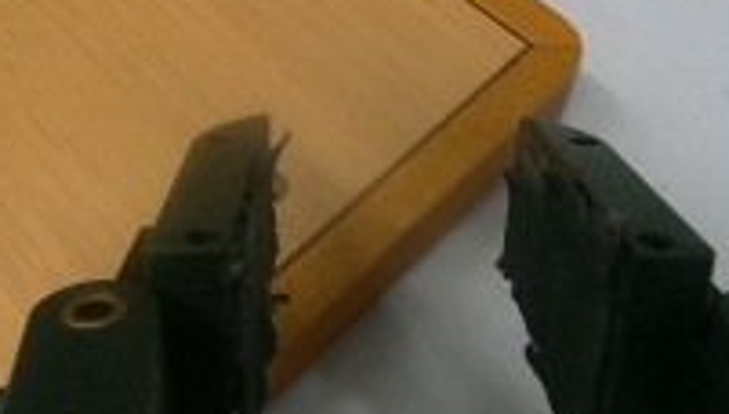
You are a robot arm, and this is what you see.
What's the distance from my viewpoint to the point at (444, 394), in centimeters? Somewhere near 13.2 cm.
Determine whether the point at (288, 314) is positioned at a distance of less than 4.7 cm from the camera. nope
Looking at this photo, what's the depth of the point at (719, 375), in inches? The depth is 2.7 in.
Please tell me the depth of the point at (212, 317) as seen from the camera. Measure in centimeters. Somewhere near 7.3 cm.
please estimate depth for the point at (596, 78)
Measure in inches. I'd say 6.1 in.
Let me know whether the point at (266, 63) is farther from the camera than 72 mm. yep
